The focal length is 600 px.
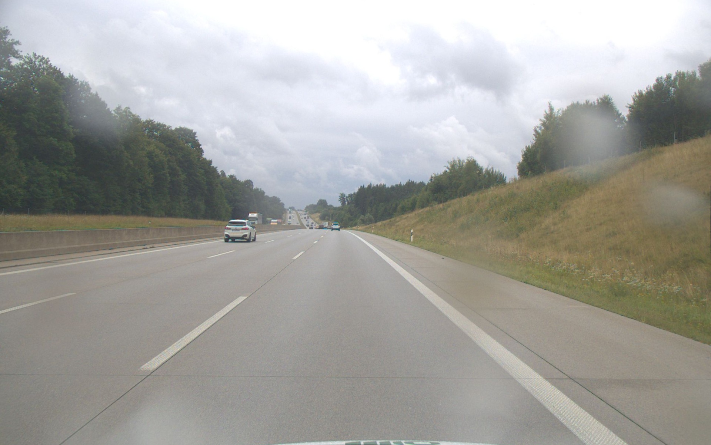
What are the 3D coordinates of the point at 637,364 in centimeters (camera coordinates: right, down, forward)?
(305, 153, 661)

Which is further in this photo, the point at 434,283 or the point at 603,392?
the point at 434,283

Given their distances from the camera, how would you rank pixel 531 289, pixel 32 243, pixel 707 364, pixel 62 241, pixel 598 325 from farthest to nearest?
pixel 62 241
pixel 32 243
pixel 531 289
pixel 598 325
pixel 707 364

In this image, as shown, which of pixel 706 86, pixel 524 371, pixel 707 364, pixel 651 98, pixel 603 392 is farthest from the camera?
pixel 651 98

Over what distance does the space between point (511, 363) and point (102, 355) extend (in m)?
4.57

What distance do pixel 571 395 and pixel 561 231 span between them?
87.2 feet

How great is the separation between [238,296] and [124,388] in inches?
259

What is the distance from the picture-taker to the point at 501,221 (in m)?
45.0

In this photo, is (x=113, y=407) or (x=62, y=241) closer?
(x=113, y=407)

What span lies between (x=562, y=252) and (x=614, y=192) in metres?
11.6

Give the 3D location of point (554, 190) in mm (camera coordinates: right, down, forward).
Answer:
(14620, -2074, 45236)

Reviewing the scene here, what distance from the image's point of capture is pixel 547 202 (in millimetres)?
42756

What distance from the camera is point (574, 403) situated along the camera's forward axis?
513cm

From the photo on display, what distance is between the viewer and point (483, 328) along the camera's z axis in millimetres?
8774

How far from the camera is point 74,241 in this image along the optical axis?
2502cm

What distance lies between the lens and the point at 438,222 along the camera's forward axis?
70.8 meters

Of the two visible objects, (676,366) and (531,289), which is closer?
(676,366)

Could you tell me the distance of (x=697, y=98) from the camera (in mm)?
55646

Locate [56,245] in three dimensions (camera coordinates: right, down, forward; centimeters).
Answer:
(-1196, 100, 2344)

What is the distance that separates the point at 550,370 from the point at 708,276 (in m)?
10.9

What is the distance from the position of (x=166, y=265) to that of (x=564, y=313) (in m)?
13.8

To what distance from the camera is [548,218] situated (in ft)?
118

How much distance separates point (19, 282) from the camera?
46.3 feet
